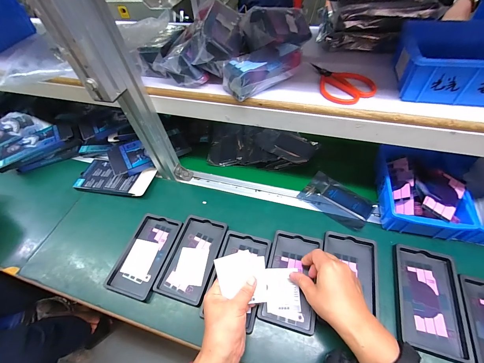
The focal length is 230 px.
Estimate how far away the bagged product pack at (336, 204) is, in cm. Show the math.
Opposite edges: (307, 183), (367, 220)
Physical size ≈ 15.4 cm
Size in pixels = √((367 − 307)² + (220 − 183)²) = 70 px
Depth = focal length × physical size / size in pixels = 230 × 15.4 / 70 = 50.6 cm
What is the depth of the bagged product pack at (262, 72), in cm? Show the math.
Opposite edges: (223, 87), (301, 48)
Physical size ≈ 14.4 cm
Size in pixels = √((301 − 223)² + (87 − 48)²) = 87 px
Depth = focal length × physical size / size in pixels = 230 × 14.4 / 87 = 38.1 cm
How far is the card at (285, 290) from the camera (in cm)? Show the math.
Opposite edges: (283, 268), (283, 310)
Physical size ≈ 7.3 cm
Size in pixels = 310 − 268 = 42 px
Depth = focal length × physical size / size in pixels = 230 × 7.3 / 42 = 40.0 cm
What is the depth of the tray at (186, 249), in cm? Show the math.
Opposite edges: (204, 218), (175, 299)
Physical size ≈ 16.8 cm
Size in pixels = √((204 − 175)² + (299 − 218)²) = 86 px
Depth = focal length × physical size / size in pixels = 230 × 16.8 / 86 = 44.9 cm
